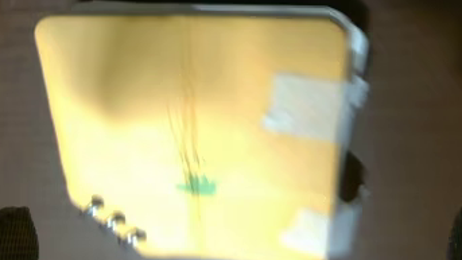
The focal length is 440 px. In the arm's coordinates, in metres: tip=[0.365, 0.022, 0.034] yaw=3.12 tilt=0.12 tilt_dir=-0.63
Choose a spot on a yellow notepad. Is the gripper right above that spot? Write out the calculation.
Yellow notepad: pixel (197, 96)
Spot straight below the gripper: (249, 172)
Offset right in the image ≈ -0.013 m
Offset up in the image ≈ 0.023 m
Image right, in the arm's axes = (cos(yaw), sin(yaw)) = (cos(3.12), sin(3.12)) = (-1.000, 0.022)
Image up, in the arm's axes = (-sin(yaw), cos(yaw)) = (-0.022, -1.000)
Move = offset right × image right + offset up × image up = -0.013 × (-1.000, 0.022) + 0.023 × (-0.022, -1.000) = (0.012, -0.023) m
New position = tip + move = (0.365, 0.022) + (0.012, -0.023) = (0.377, -0.001) m
Length of the move = √(0.012² + (-0.023)²) = 0.026 m
Lined up (within 0.02 m)? 0.026 ≥ 0.02, so no
